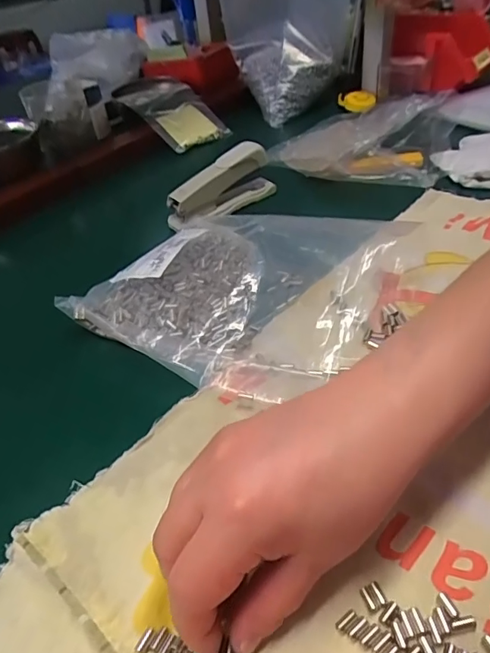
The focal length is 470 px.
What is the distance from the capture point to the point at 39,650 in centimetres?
21.3

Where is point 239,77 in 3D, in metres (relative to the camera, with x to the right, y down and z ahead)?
(-0.009, -0.383, 0.723)

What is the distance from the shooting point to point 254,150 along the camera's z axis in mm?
483

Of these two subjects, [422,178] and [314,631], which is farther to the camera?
[422,178]

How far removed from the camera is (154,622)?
0.214 m

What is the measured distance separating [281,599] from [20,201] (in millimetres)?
532

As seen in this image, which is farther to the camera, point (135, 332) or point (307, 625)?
point (135, 332)

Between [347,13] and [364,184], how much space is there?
0.395 m

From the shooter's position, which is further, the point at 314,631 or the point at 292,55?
the point at 292,55

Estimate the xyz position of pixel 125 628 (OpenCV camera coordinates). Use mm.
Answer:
(-55, 138, 215)

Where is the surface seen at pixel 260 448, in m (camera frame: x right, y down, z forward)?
(0.006, 0.048, 0.185)

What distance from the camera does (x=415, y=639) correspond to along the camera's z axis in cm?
19.8

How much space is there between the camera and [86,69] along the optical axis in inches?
30.67

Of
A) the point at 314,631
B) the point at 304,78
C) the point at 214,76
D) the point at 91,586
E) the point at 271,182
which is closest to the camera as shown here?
the point at 314,631

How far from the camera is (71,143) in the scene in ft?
2.084

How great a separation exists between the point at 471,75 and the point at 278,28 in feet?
0.924

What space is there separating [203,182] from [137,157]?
168 mm

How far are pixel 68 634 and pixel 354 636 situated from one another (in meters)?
0.129

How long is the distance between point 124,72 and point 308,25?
1.059ft

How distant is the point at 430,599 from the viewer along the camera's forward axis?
20.9cm

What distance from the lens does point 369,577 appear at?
0.720 feet

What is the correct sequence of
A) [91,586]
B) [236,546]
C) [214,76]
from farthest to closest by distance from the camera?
[214,76]
[91,586]
[236,546]

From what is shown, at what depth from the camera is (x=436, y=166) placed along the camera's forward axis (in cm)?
49.8
